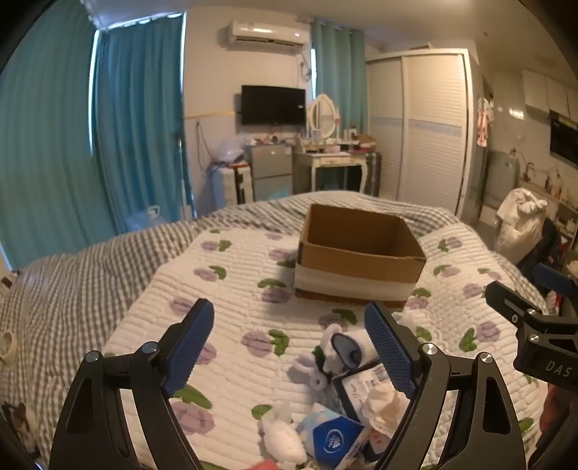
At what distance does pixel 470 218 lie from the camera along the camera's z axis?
80.31 inches

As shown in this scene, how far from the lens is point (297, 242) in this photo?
1.774 feet

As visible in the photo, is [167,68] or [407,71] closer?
[167,68]

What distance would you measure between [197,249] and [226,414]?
371 millimetres

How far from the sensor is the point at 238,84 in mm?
1765

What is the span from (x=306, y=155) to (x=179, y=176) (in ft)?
4.180

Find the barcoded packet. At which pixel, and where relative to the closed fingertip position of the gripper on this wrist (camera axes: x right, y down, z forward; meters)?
(361, 385), offset (0.080, 0.116, 0.062)

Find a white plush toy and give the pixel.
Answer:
[284, 439]

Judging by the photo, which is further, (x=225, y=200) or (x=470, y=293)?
(x=225, y=200)

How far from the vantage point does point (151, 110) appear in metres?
1.523

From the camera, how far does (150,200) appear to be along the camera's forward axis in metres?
1.868

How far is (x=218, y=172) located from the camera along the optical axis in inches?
70.37

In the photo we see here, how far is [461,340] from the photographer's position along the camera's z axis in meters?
0.233

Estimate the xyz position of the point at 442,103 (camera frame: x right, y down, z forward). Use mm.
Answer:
(1579, -1420, 1516)

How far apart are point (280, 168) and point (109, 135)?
5.630 ft

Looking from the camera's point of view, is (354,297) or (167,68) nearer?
(354,297)

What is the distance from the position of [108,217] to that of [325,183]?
239.6 centimetres

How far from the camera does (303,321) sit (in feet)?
1.120

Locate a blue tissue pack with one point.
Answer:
(332, 439)

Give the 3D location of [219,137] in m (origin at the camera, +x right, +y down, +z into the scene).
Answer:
(-0.657, -1.029, 1.918)
